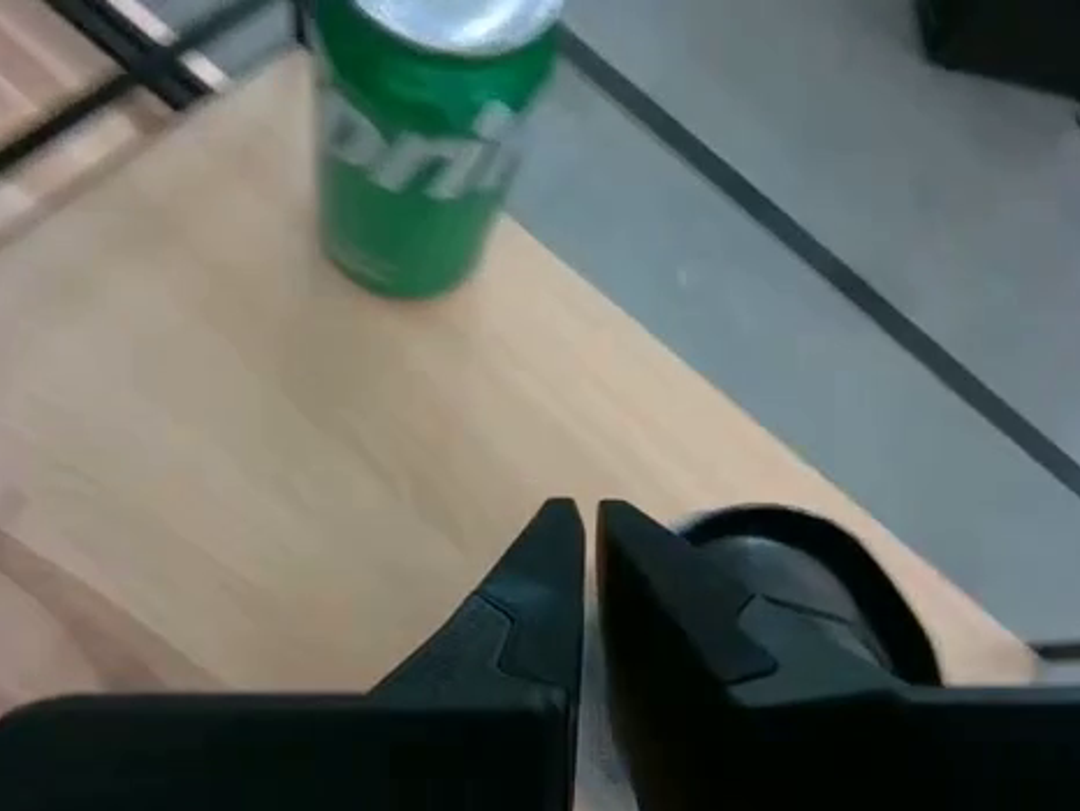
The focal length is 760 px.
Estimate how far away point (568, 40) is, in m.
1.720
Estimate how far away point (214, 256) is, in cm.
27.8
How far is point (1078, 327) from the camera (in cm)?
178.7
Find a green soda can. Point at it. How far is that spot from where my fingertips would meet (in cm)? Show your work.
Where the fingertips would meet: at (607, 540), depth: about 10.9 cm
Green soda can: at (432, 68), depth: about 18.4 cm
Forward = object depth - fingertip depth = 18.4 - 10.9 = 7.5 cm
Right of the fingertips: about -3.5 cm
Down from the fingertips: about -10.2 cm
Total distance = sqrt(forward^2 + right^2 + down^2) = sqrt(7.5^2 + (-3.5)^2 + (-10.2)^2) = 13.1 cm
